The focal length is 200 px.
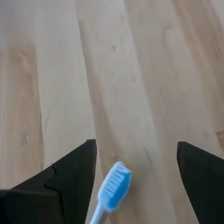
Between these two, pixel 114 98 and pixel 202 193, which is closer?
pixel 202 193

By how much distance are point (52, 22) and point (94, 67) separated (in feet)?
0.216

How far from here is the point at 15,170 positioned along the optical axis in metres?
0.164

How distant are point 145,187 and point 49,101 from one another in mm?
106

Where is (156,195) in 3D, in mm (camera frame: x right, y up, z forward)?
(33, -61, 146)

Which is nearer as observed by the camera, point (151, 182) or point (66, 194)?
point (66, 194)

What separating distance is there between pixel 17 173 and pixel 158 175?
11.2 centimetres

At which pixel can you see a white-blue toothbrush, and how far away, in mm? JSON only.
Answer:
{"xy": [112, 187], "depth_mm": 137}

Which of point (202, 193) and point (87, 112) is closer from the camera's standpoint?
point (202, 193)

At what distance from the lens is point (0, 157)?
16.9 centimetres

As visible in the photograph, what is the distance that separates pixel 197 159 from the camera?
0.267 feet

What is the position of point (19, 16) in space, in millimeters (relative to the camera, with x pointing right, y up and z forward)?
(-93, 95, 204)

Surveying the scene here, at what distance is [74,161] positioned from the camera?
81 mm

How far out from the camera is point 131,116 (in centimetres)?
16.4

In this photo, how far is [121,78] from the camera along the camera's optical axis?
173 mm

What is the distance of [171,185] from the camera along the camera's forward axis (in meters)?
0.147

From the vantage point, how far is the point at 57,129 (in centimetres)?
16.9

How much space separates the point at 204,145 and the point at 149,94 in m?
0.059
